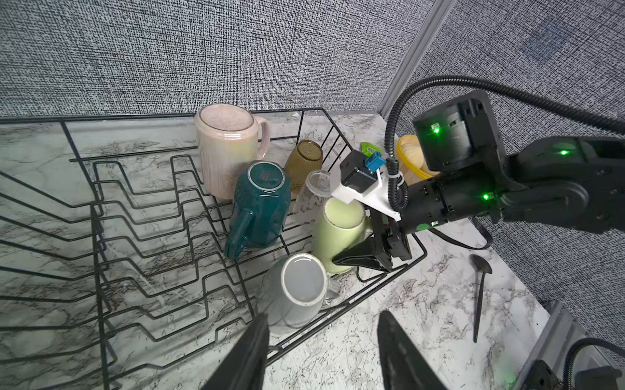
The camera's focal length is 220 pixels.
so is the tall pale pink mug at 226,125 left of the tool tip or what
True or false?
true
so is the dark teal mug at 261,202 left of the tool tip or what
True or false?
true
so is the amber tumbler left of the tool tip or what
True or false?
true
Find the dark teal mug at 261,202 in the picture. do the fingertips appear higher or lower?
The fingertips are lower in the picture.
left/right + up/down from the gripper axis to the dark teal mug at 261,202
Go 6.9 centimetres left and 3.3 centimetres down.
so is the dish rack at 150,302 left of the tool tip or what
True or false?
true
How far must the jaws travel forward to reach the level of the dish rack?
Roughly 12.7 centimetres ahead of the tips.
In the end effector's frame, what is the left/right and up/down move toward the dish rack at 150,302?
It's 21.2 centimetres left and 14.5 centimetres down in the gripper's frame.
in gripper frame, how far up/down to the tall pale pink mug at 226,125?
The gripper should go 3.8 centimetres up.
